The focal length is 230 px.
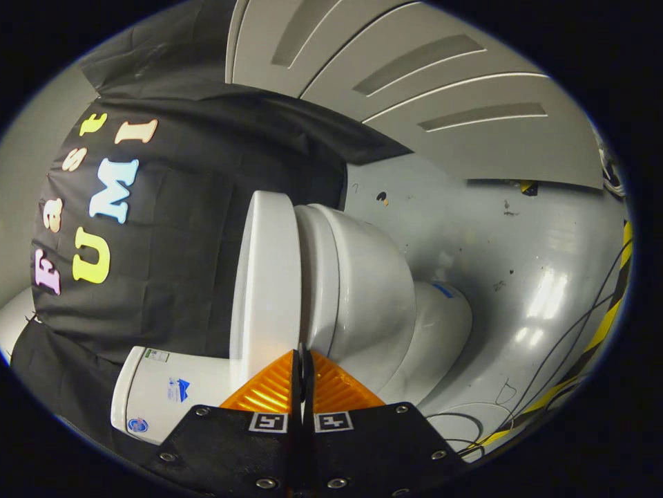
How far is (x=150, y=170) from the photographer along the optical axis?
756 mm

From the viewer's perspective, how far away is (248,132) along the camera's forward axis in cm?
88.4

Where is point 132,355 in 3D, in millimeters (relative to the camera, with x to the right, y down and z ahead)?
(-479, 298, 330)

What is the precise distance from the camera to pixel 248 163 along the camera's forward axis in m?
0.928

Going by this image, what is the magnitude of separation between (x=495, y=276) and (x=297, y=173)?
0.941m

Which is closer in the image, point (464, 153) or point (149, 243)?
point (464, 153)

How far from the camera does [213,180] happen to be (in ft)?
2.895

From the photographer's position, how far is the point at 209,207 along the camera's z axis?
35.10 inches

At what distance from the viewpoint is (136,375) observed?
0.273 metres

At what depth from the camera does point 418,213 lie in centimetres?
58.3

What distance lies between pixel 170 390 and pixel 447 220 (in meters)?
0.760

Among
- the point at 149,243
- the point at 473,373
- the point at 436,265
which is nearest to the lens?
the point at 473,373

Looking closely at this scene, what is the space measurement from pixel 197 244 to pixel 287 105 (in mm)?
796

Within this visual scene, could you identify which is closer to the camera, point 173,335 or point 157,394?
point 157,394

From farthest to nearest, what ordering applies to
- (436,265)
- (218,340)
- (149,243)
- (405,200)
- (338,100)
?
(218,340) > (149,243) > (405,200) > (436,265) > (338,100)

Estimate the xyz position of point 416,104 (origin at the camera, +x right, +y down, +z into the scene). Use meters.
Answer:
(0.101, -0.186, 0.192)

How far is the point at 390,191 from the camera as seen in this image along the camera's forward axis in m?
0.719

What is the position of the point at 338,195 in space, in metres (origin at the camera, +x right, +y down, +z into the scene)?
(0.036, -0.304, 1.095)

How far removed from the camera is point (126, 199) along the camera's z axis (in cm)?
72.7

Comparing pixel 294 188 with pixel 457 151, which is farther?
pixel 294 188

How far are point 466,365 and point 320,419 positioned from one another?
0.419 metres

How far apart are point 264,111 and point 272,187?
1.402ft

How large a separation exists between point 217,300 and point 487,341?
1048 mm
